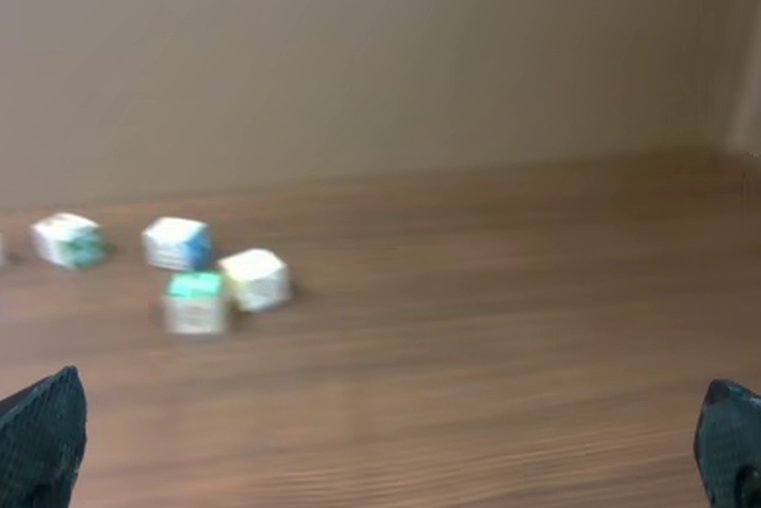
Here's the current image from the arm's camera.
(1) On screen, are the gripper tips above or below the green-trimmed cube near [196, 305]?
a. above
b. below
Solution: b. below
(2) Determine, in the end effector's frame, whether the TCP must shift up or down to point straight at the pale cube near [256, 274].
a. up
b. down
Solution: b. down
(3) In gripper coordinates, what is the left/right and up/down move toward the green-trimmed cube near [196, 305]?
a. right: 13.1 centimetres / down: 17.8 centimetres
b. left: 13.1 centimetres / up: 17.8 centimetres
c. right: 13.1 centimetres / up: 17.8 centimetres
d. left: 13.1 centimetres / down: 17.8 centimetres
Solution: d. left: 13.1 centimetres / down: 17.8 centimetres
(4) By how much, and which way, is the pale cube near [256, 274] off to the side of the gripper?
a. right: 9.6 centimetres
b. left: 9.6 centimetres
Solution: b. left: 9.6 centimetres
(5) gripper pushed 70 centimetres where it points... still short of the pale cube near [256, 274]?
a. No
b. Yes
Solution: a. No
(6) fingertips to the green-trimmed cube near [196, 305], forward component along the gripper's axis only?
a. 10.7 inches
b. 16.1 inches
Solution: a. 10.7 inches
